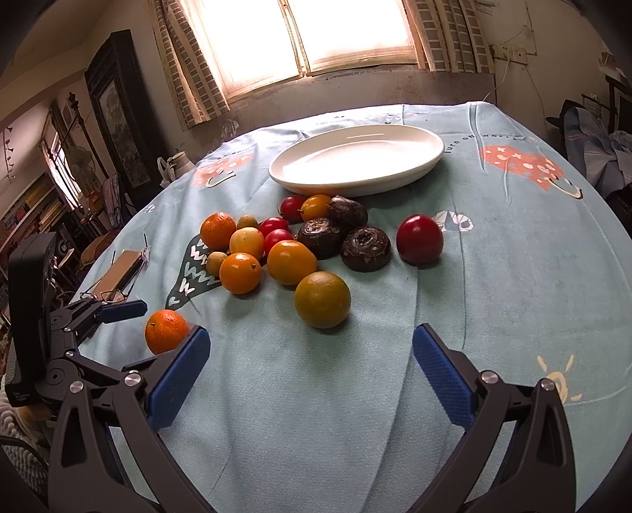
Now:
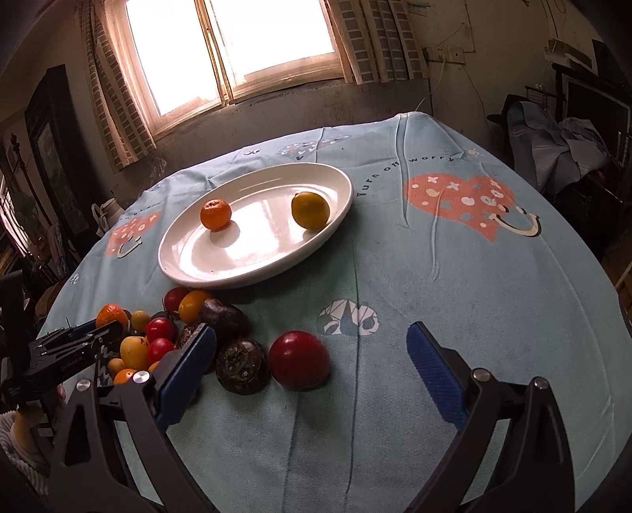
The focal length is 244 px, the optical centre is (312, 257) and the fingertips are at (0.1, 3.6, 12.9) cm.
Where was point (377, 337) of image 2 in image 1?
[473, 232]
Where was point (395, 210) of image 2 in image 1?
[476, 164]
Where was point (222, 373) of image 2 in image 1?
[352, 249]
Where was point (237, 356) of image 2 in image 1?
[367, 235]
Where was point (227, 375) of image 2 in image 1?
[357, 250]
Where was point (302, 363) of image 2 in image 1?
[428, 238]
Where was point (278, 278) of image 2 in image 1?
[389, 194]
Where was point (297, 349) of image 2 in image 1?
[424, 226]
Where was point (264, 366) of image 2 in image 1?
[388, 246]
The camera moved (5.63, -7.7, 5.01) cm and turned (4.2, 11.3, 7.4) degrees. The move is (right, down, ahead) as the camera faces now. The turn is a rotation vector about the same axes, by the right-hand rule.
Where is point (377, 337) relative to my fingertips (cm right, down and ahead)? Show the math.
In image 1: (473, 232)
Lens distortion: too large to triangulate
Estimated depth ≈ 15.4 cm
Right of the camera ≈ 4.3 cm
Down from the camera ≈ 5.4 cm
Offset = (right, down, depth) − fingertips = (4.3, 5.4, 15.4) − (0.1, 3.6, 12.9) = (4.2, 1.8, 2.5) cm
Is that point where the fingertips would close? no
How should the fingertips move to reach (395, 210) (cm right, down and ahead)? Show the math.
In image 1: (476, 164)
Lens distortion: too large to triangulate
Estimated depth ≈ 24.7 cm
Right of the camera ≈ 8.9 cm
Down from the camera ≈ -5.1 cm
Offset = (right, down, depth) − fingertips = (8.9, -5.1, 24.7) − (0.1, 3.6, 12.9) = (8.8, -8.7, 11.8) cm
Is that point where the fingertips would close? no
